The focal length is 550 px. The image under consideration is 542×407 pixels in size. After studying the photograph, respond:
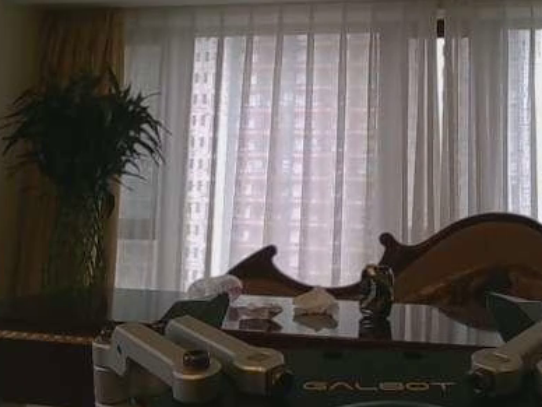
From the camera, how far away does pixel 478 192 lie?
9.761ft

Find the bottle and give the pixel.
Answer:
(214,287)

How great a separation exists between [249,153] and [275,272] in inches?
37.34

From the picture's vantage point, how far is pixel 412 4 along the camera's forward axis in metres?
3.113

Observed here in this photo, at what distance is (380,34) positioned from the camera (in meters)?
3.153

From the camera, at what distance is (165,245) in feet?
11.312

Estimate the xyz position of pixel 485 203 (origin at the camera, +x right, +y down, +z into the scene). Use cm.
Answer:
(120.3, 0.1, 295.8)

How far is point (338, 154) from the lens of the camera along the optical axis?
10.384 feet

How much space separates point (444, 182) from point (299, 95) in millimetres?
998

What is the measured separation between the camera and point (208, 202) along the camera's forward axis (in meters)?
3.366

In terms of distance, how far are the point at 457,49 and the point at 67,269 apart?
7.905ft

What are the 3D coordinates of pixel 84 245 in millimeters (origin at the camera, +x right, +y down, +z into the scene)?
(-906, 202, 2815)

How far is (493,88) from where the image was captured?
2.981 m

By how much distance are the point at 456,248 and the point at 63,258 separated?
1.877 m

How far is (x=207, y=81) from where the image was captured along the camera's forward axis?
343.1cm
